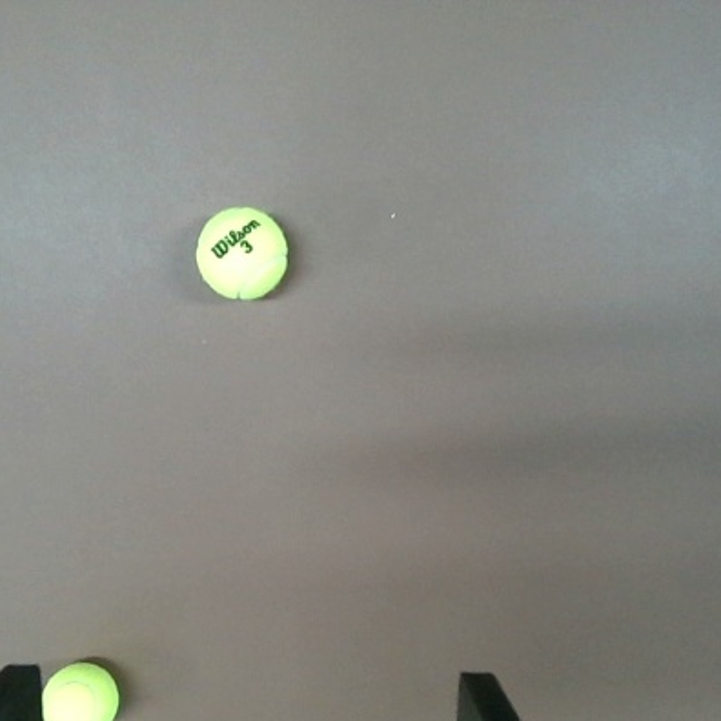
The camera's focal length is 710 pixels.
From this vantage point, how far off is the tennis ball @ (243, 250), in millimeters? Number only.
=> 512
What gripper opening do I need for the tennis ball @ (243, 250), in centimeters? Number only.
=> 6.6
